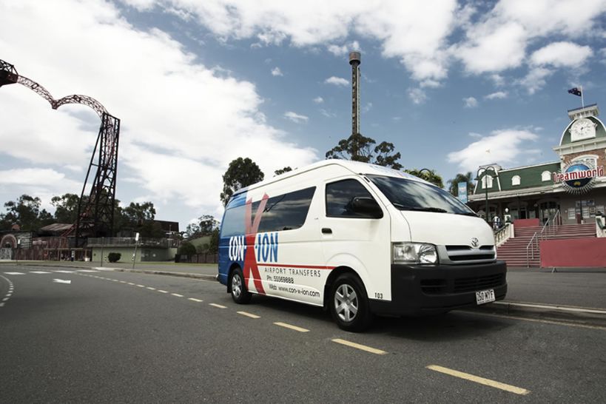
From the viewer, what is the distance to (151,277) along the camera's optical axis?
1842 cm

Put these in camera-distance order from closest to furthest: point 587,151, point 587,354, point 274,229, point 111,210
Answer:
point 587,354, point 274,229, point 587,151, point 111,210

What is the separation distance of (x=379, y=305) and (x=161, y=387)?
103 inches

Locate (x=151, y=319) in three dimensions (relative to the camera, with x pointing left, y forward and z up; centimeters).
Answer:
(266, 658, -206)

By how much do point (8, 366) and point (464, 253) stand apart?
536 centimetres

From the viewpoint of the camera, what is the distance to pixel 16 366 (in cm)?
400

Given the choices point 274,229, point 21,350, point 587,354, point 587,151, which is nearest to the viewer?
point 587,354

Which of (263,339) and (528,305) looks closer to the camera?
(263,339)

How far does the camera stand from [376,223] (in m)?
4.91

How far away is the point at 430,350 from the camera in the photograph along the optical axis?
13.9 ft

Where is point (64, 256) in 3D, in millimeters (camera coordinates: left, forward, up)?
(42297, 66438, -9625)

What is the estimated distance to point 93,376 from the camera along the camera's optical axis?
3.62 meters

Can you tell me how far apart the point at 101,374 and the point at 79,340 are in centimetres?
175

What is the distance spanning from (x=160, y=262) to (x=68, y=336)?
173ft

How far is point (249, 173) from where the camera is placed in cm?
5712

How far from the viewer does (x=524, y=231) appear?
27.1 metres

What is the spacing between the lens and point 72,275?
68.9 feet

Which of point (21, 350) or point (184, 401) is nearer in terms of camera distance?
point (184, 401)

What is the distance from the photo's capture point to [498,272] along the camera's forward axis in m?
5.21

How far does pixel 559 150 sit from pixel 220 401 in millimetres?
39169

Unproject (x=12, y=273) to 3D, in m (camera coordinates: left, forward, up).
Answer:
(18.69, 24.12, -4.59)

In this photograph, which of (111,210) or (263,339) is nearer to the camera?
(263,339)

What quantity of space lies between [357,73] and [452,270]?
192 feet
